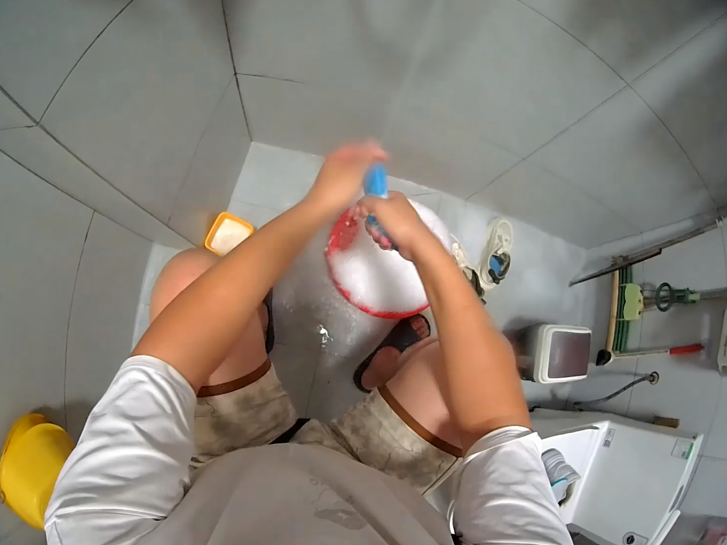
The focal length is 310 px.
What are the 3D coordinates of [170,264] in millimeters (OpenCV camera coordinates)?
(-281, -11, 382)

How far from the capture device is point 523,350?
85.4 centimetres

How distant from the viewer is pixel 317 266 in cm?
93.1

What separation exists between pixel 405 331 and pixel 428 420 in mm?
454

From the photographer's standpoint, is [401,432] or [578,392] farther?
[578,392]

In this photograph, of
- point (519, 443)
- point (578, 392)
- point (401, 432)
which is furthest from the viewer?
point (578, 392)

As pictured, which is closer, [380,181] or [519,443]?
[519,443]

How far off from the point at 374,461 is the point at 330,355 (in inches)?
18.40

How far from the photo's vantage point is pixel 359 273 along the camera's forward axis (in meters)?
0.811

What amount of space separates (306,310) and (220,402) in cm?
54.3

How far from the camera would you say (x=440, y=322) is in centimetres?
38.2

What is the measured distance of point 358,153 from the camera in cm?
41.4

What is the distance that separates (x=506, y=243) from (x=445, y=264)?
2.247ft

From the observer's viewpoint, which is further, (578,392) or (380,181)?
(578,392)

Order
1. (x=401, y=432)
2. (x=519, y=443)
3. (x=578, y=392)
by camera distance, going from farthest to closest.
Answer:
(x=578, y=392)
(x=401, y=432)
(x=519, y=443)

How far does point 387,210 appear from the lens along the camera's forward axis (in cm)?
41.4

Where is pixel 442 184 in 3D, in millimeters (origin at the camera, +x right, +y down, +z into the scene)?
(276, -308, 1012)

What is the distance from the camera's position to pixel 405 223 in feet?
1.319

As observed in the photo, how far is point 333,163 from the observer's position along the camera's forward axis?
39.5 cm

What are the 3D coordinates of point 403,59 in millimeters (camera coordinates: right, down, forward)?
(90, -462, 539)

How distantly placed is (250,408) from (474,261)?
0.871m

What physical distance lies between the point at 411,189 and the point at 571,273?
778 millimetres

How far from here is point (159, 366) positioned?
9.60 inches
